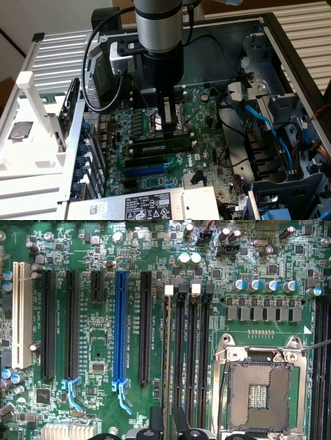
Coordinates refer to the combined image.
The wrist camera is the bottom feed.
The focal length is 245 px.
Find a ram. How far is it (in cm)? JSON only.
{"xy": [166, 356], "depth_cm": 20.1}
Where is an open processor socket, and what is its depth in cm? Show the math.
Location: (259, 394)
Opposite edges: (213, 393), (305, 396)
Apparent size = √((305 - 213)² + (396 - 393)²) = 92 px
True size ≈ 7.7 cm
Depth = focal length · true size / apparent size = 245 · 7.7 / 92 = 20.5 cm
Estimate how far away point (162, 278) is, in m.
0.206
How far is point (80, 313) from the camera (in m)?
0.208
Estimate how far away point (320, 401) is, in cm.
20.0
